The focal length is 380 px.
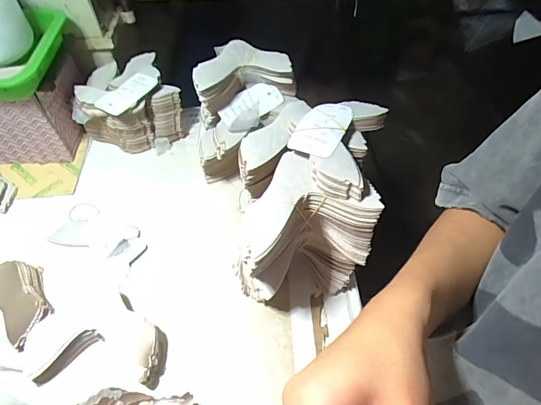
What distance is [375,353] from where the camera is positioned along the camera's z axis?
0.217 meters

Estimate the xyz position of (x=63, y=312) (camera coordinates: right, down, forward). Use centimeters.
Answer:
(-26.9, 14.4, 49.0)

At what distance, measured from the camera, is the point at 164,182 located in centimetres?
65.1

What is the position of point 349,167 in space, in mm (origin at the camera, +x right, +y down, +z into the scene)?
(83, -37, 392)

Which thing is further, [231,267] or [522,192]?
[231,267]

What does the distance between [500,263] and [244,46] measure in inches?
17.99

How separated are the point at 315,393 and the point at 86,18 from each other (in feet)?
2.253

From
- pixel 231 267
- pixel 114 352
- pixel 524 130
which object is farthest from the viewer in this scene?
pixel 231 267

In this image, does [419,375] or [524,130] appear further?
[524,130]

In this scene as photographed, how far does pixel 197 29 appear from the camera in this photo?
100.5 cm

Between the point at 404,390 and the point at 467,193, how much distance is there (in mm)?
230

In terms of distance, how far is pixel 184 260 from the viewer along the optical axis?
567 mm

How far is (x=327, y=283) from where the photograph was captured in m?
0.516

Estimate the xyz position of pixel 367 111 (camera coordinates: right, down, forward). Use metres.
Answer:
(0.126, -0.118, 0.486)

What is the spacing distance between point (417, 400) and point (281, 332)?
1.000 ft

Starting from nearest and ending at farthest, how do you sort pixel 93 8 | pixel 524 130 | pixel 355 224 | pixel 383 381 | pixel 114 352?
pixel 383 381 → pixel 524 130 → pixel 355 224 → pixel 114 352 → pixel 93 8

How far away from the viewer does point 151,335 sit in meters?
0.454

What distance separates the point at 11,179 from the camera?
2.146 ft

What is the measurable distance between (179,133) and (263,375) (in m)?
0.445

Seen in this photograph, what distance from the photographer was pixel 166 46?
1.150m

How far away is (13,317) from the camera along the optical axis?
470 millimetres

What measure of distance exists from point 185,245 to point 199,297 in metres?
0.092

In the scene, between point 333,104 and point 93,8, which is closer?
point 333,104
